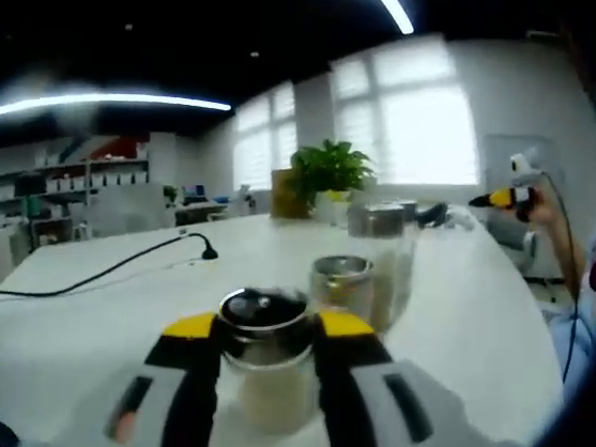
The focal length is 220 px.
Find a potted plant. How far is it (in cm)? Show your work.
Location: (327, 171)
Opposite edges: (297, 151), (349, 192)
Size in the image = √((349 - 297)² + (192 - 151)²) = 66 px
Real size ≈ 29.9 cm
Distance = focal length · real size / size in the image = 220 · 29.9 / 66 = 99.7 cm
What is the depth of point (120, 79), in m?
2.416
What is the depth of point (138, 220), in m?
1.184
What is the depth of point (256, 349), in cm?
9.1
